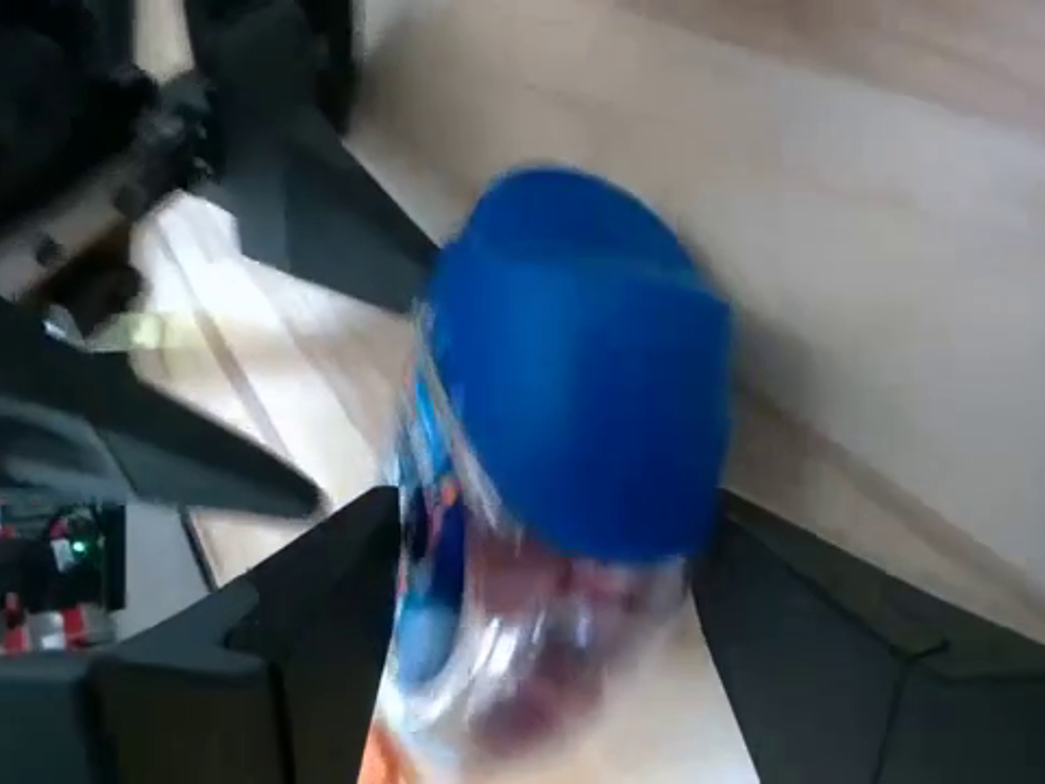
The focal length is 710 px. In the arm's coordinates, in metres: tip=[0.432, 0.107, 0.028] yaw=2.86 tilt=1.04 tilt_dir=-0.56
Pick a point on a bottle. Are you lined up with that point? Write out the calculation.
Bottle: pixel (558, 501)
Spot straight below the gripper: (547, 518)
Gap right in the picture: about 0.019 m
Gap up in the picture: about 0.009 m
Picture right, in the arm's axes = (cos(yaw), sin(yaw)) = (cos(2.86), sin(2.86)) = (-0.961, 0.278)
Picture up, in the arm's axes = (-sin(yaw), cos(yaw)) = (-0.278, -0.961)
Move = gap right * picture right + gap up * picture up = 0.019 * (-0.961, 0.278) + 0.009 * (-0.278, -0.961) = (-0.021, -0.003) m
Goal = tip + move = (0.432, 0.107) + (-0.021, -0.003) = (0.411, 0.104) m
Length of the move = sqrt((-0.021)^2 + (-0.003)^2) = 0.021 m
Lined up (within 0.02 m)? 0.021 >= 0.02, so no
